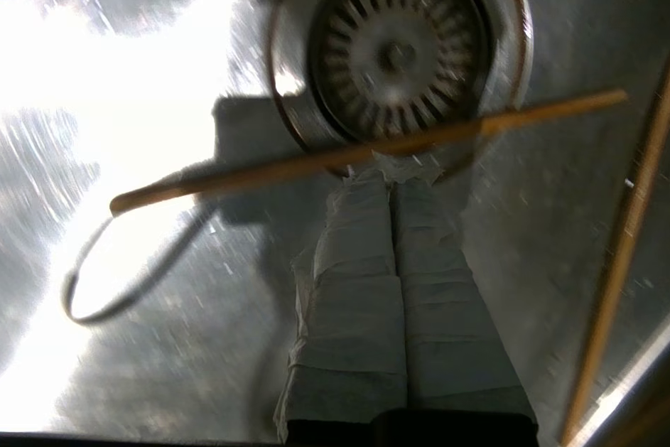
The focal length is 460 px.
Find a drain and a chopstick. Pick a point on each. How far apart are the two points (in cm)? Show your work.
Drain: at (398, 52), depth ≈ 20.9 cm
Chopstick: at (256, 176), depth ≈ 20.9 cm
Gap in the image plane ≈ 8.6 cm
Depth gap = 20.9 − 20.9 = 0.0 cm
Distance = √(gap in the image plane² + depth gap²) = √(8.6² + 0.0²) = 8.6 cm
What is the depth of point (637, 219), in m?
0.258
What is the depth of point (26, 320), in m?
0.200
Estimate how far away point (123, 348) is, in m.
0.212
